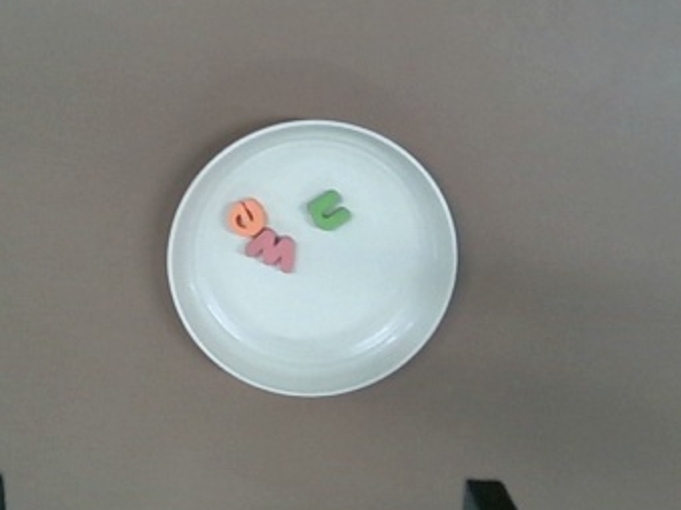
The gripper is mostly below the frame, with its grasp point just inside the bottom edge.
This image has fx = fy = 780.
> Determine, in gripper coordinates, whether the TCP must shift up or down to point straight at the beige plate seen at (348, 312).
down
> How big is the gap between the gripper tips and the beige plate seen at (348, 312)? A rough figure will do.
0.40 metres
